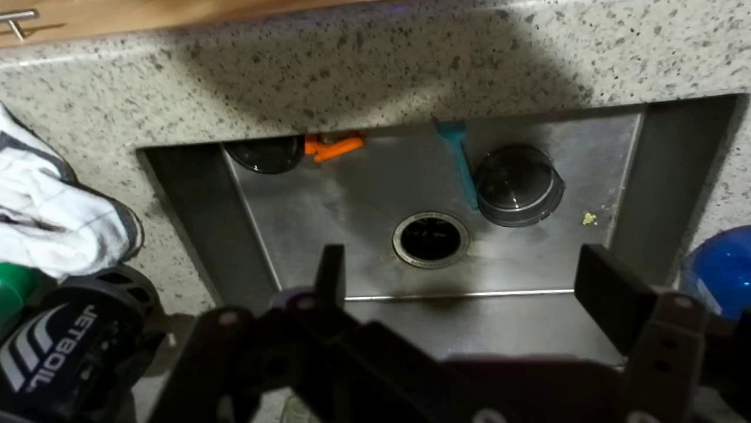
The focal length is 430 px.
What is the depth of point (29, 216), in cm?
39.4
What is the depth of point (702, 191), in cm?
39.9
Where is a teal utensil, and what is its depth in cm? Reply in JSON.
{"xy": [461, 164], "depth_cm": 55.8}
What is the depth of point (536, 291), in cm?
69.4
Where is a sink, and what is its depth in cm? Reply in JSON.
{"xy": [328, 211], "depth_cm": 62.7}
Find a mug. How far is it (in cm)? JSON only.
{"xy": [64, 346], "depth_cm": 39.6}
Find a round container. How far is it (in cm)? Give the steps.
Location: (516, 185)
Edge pixels: (476, 194), (559, 175)
Apparent size = √((559 − 476)² + (194 − 175)²) = 85 px
Real size ≈ 10.5 cm
Depth = focal length × real size / apparent size = 430 × 10.5 / 85 = 53.1 cm
